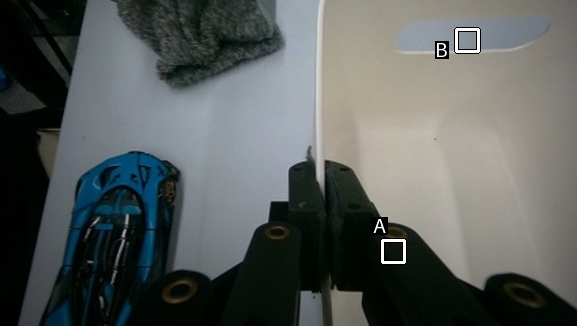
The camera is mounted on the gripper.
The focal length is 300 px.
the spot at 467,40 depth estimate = 28.6 centimeters
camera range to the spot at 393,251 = 6.4 centimeters
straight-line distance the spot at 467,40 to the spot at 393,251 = 30.3 centimeters
